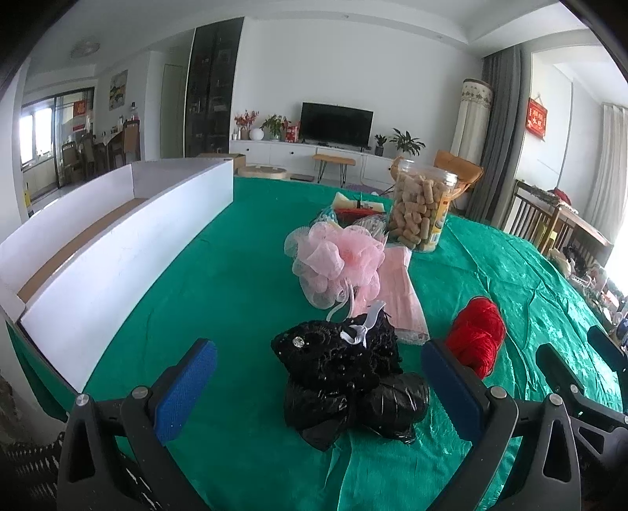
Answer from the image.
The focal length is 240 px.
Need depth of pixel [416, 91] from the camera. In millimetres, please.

approx. 2236 mm

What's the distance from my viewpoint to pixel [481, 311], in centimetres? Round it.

approx. 21 cm

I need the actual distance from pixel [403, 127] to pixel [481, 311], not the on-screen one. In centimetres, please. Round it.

approx. 308 cm

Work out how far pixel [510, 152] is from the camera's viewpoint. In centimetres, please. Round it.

approx. 176 cm

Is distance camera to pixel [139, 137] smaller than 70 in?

no

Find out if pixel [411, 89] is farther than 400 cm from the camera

no

